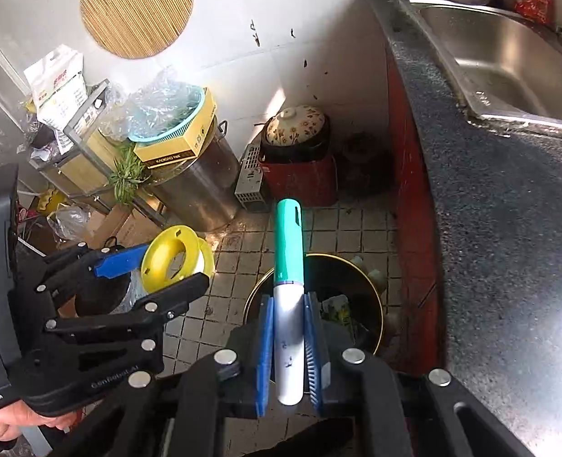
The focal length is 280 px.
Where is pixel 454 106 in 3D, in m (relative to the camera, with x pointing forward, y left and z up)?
(0.240, -0.188, 0.135)

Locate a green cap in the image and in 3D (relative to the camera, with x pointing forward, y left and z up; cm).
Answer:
[289, 250], at (13.2, -0.4, -1.0)

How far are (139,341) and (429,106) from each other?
0.325m

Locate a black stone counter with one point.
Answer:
(537, 256)

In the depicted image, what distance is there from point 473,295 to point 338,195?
103.5 centimetres

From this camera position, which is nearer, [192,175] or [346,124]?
[192,175]

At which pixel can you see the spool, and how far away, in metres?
(174, 258), 0.212 metres

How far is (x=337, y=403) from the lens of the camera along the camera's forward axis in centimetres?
6.2

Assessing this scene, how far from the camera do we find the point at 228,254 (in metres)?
1.184

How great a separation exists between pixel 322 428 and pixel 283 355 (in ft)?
2.632

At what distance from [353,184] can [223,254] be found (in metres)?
0.623

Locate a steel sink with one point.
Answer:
(515, 61)

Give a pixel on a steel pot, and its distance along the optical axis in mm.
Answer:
[197,192], 1070 mm

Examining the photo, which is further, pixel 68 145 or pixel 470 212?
pixel 68 145

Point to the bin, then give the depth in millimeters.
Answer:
(333, 297), 632 millimeters

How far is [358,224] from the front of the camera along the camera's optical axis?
107.4 cm

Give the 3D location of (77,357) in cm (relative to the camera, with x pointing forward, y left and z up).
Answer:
(9.3, 9.5, -5.8)

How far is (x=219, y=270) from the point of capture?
1157 mm

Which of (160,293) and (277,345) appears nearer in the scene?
(277,345)

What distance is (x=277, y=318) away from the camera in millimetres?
118

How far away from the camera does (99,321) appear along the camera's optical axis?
11.8 cm

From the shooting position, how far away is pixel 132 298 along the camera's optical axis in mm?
938

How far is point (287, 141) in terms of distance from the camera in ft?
3.083
